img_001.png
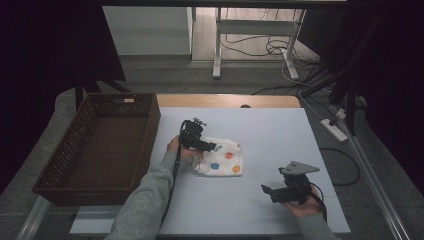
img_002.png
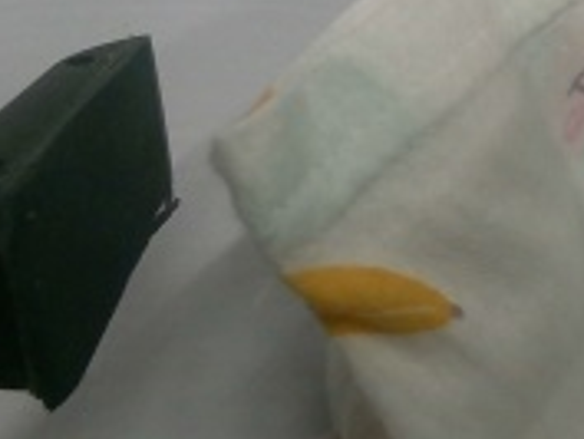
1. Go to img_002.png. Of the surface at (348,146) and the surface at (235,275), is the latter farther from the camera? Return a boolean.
True
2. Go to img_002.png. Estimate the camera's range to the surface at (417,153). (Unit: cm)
That's 8.6 cm.
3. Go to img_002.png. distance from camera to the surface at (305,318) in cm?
Maybe 12.1 cm.
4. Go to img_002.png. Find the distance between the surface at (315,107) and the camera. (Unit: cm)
Roughly 8.4 cm.
